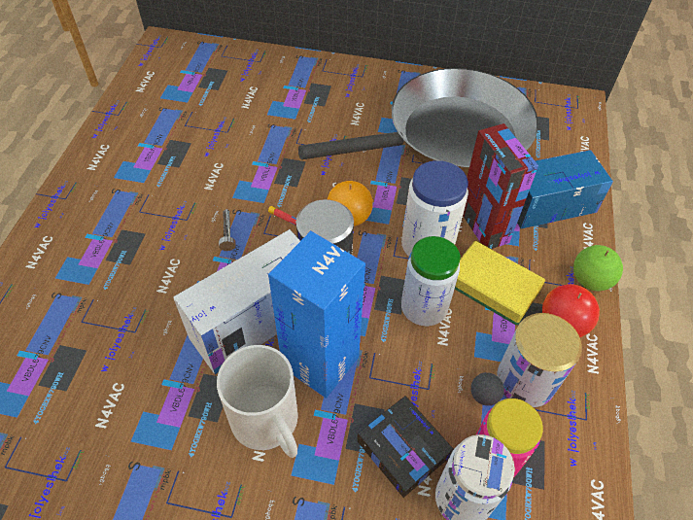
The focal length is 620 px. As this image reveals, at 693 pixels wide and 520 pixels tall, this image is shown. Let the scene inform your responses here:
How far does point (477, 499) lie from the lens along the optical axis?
60.4cm

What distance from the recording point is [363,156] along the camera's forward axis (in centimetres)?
101.9

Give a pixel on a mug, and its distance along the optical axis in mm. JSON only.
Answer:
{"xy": [259, 391], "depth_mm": 774}

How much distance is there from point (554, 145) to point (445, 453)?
579 mm

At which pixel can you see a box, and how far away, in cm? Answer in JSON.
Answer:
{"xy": [404, 445], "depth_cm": 71.3}

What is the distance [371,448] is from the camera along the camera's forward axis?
710 millimetres

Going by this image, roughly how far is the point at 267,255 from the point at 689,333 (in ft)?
4.592

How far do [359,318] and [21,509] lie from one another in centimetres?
42.6

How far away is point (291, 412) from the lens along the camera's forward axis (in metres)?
0.703

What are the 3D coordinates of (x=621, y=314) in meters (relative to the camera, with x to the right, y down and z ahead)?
(0.763, 0.151, 1.728)

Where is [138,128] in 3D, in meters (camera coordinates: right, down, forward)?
(-0.349, -0.220, 1.047)

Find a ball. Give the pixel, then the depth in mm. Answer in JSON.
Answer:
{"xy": [487, 389], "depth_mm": 744}

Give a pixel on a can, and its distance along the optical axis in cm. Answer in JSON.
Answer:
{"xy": [538, 359], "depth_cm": 68.8}

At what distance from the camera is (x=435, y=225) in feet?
2.673

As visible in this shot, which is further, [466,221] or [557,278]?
[466,221]

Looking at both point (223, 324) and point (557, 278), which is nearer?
point (223, 324)

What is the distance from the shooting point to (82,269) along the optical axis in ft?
2.887

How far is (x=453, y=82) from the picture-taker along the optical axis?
1.092m

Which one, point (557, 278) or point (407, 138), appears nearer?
point (557, 278)

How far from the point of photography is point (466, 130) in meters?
1.052

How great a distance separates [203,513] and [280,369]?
175 millimetres
